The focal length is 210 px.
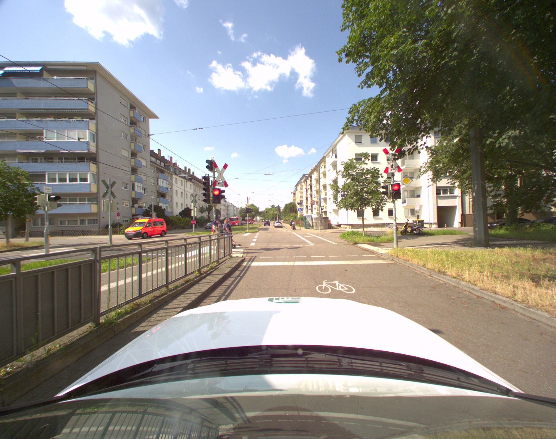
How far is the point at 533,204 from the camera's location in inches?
406

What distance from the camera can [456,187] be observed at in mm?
17454

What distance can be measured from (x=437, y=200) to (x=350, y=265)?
2936cm

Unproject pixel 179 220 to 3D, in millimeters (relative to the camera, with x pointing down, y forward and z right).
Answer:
(519, 45742, -22443)

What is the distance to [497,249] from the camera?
280 inches

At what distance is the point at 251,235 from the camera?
2173cm

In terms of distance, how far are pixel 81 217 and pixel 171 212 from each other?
23.7 meters

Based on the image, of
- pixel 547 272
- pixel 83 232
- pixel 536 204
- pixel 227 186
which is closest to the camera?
pixel 547 272

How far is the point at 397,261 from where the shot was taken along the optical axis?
23.0ft

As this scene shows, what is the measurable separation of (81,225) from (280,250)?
32.9 meters

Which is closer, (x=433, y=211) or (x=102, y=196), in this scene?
(x=102, y=196)

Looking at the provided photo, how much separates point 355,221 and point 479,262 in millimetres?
25948

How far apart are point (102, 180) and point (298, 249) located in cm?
1376

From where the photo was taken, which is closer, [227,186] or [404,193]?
[227,186]

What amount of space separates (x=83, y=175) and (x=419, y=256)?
3750 centimetres

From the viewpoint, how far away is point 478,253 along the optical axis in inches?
258

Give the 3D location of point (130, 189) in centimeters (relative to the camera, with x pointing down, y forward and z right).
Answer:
(-478, 3498, -2539)

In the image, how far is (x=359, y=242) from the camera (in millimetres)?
12340

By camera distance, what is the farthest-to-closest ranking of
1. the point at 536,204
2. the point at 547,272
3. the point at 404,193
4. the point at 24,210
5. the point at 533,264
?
1. the point at 404,193
2. the point at 24,210
3. the point at 536,204
4. the point at 533,264
5. the point at 547,272

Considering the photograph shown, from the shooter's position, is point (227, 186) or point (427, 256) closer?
point (427, 256)

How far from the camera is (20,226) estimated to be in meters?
28.8

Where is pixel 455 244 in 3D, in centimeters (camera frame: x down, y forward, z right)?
(122, 974, 813)

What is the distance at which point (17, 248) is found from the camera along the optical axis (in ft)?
51.8
